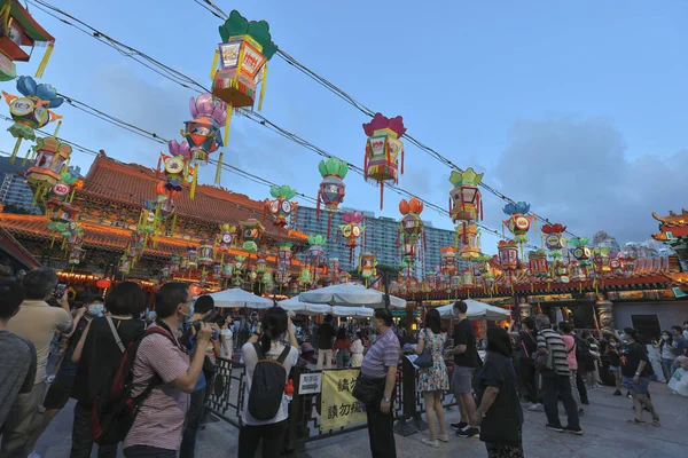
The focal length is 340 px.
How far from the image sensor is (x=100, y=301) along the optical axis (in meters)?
4.87

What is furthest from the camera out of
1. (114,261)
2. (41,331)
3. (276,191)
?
(114,261)

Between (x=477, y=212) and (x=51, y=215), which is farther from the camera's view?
(x=51, y=215)

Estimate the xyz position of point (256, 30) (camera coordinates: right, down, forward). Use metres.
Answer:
(-1.29, -2.94, 4.98)

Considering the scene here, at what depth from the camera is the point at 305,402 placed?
162 inches

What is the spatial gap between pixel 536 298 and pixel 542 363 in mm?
17482

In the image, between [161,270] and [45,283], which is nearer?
[45,283]

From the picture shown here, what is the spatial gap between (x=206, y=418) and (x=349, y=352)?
6.05m

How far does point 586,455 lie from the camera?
4.26 meters

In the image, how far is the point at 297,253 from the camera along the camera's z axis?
27.8m

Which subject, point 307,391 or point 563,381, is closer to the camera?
point 307,391

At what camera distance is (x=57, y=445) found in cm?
402

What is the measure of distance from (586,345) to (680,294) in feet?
29.6

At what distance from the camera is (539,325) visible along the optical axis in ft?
20.0

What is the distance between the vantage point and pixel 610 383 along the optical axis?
9.90 m

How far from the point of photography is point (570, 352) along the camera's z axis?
5.92 metres

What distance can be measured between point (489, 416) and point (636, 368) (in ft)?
14.5

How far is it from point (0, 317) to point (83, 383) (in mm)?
1043

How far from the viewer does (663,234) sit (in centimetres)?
1223

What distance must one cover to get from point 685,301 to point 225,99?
21.0 metres

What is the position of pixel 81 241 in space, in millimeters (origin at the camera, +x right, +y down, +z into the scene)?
(-12050, 554, 15531)

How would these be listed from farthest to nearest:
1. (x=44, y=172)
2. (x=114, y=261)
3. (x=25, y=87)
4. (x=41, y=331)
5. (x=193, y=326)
(x=114, y=261)
(x=44, y=172)
(x=25, y=87)
(x=193, y=326)
(x=41, y=331)

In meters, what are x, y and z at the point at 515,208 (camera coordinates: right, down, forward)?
(6.17, -0.72, 12.16)
